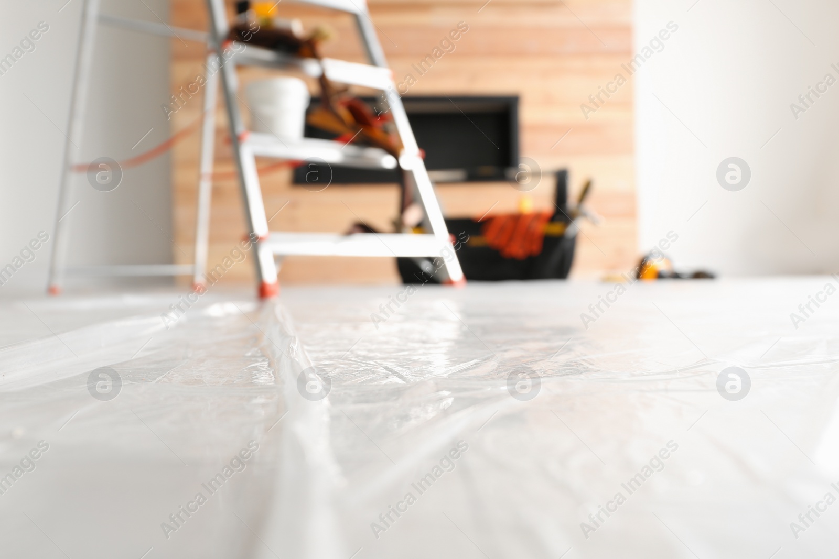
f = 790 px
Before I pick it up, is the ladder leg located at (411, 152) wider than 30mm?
yes
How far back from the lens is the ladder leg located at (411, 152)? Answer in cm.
roughly 199.6cm
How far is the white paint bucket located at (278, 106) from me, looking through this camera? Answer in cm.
roughly 192.3cm
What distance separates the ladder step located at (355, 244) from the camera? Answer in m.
roughly 1.729m
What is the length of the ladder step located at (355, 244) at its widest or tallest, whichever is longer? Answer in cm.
roughly 40.0cm
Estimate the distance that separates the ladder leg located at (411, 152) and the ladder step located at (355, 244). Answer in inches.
roughly 15.1in
